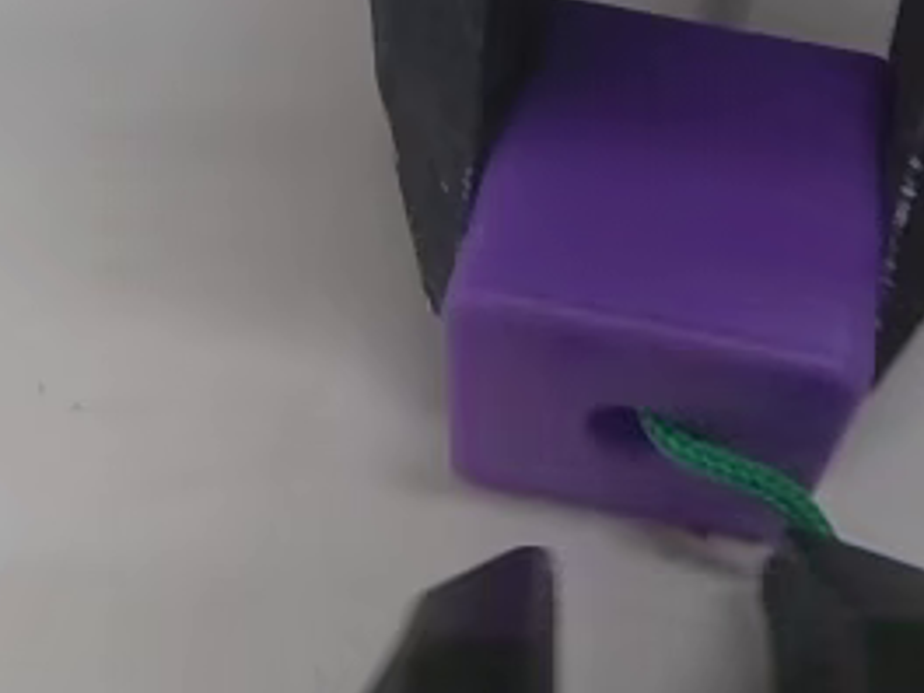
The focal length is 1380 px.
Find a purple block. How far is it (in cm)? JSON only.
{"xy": [673, 225], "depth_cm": 9.6}
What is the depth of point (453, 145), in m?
0.101
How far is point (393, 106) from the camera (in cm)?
10.2
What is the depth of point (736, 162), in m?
0.099
